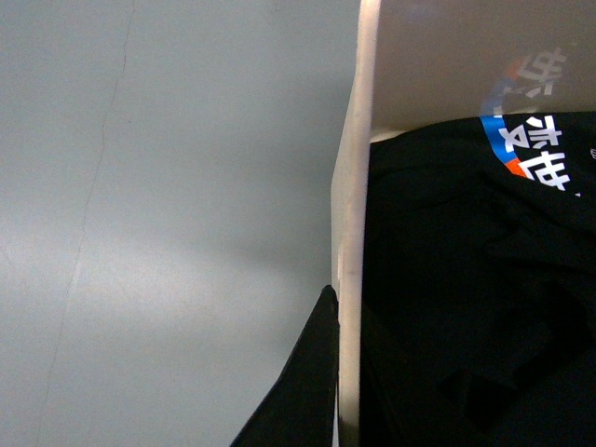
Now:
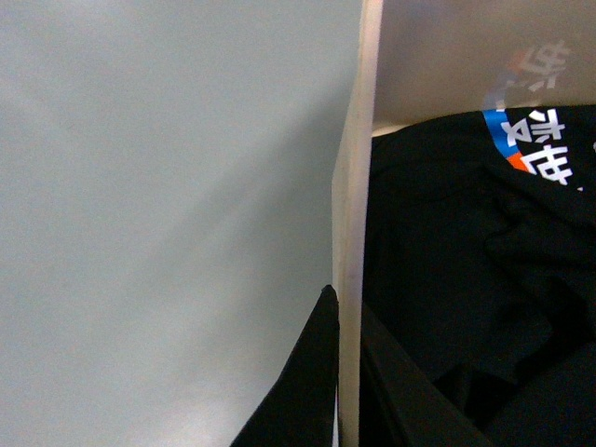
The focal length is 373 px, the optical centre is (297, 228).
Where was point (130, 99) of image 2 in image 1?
[130, 103]
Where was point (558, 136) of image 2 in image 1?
[555, 142]
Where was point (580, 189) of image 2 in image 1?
[578, 195]
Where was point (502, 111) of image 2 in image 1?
[499, 117]
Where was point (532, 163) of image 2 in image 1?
[529, 169]
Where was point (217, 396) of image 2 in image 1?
[216, 400]
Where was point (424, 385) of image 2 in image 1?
on the gripper
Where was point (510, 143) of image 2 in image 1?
[508, 149]
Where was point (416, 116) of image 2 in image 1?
[415, 122]
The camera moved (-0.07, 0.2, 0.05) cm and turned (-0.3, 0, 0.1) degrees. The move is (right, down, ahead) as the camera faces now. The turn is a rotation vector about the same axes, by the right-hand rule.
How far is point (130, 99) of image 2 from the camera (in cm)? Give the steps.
In image 1: (130, 103)
Lens distortion: small
With the camera's turn undone = (130, 103) rotated by (0.3, 0, -0.1) degrees = (129, 101)
Shift in y = 101 - 99 = 2 px, too small to triangulate
Estimated depth ~ 34.8 cm
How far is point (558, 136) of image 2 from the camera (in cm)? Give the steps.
In image 1: (555, 142)
Lens distortion: small
With the camera's turn undone = (555, 142) rotated by (0.3, 0, -0.1) degrees = (555, 139)
Shift in x = 555 - 558 = -3 px, too small to triangulate
Estimated depth ~ 23.9 cm
